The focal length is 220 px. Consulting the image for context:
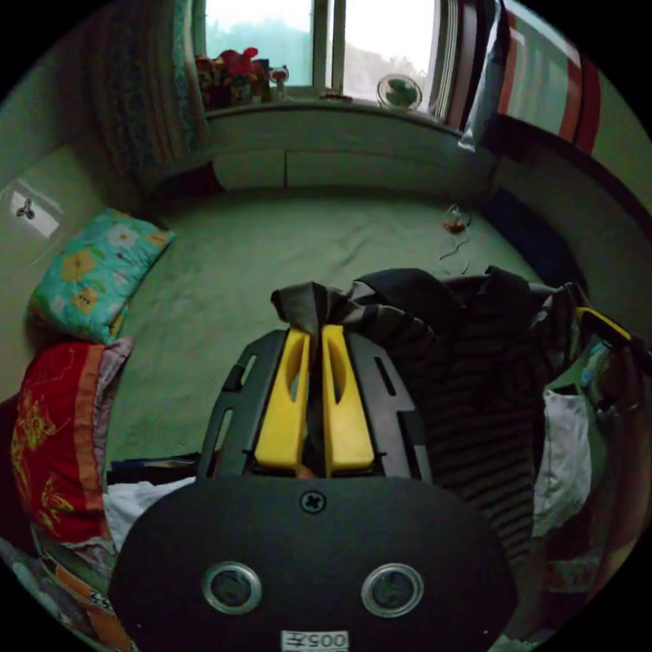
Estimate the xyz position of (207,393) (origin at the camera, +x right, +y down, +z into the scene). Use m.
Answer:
(-0.261, 0.146, 0.419)

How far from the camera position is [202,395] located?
41.5cm

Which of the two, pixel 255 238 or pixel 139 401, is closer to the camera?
pixel 139 401

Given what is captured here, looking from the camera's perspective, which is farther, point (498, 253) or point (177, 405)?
point (498, 253)

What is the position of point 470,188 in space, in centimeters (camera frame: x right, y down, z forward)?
(101.2, -97.1, 114.7)

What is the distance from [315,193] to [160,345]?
1005 mm

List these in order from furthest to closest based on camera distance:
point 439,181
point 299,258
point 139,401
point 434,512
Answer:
point 439,181, point 299,258, point 139,401, point 434,512

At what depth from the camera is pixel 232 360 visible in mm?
470

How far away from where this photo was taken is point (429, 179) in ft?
3.659

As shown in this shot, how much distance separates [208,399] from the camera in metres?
0.412

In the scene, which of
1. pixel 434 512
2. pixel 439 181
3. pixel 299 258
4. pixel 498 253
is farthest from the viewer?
pixel 439 181

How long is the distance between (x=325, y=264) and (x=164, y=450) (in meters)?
0.672

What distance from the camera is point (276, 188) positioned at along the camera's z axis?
1.046 m

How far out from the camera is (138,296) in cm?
56.0

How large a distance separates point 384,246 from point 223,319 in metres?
0.624

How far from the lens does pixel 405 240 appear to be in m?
0.824

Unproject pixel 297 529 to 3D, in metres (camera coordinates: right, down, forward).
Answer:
(-0.007, 0.049, 0.038)

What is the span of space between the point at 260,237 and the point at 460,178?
1.361 m

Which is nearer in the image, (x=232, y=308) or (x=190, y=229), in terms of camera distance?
(x=232, y=308)

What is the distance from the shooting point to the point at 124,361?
42.9 centimetres

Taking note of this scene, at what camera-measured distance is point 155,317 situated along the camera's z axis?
52.1 cm

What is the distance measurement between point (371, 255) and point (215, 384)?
0.637 meters

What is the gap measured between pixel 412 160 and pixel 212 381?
146.4cm
